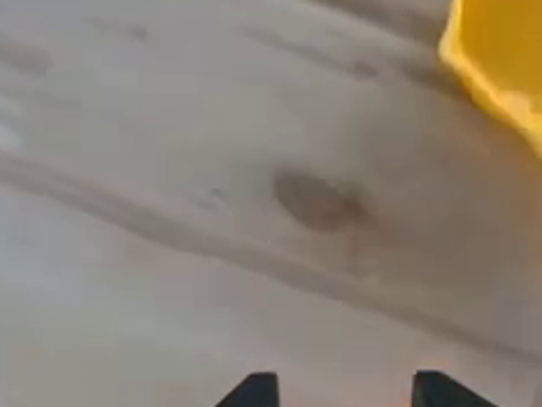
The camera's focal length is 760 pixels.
(1) The spot at pixel (510,252) — depth? Tell me briefly.
Solution: About 26.8 centimetres from the camera.
(2) What's the camera's distance to the spot at pixel (212,54)? Tell me briefly.
Solution: 27.5 centimetres from the camera.
(3) Camera distance of the spot at pixel (480,38)? Tell me briefly.
Solution: About 26.4 centimetres from the camera.
(4) So how far away from us is the spot at pixel (315,140) in this picture? Tell me briefly.
Solution: Somewhere near 27.3 centimetres.
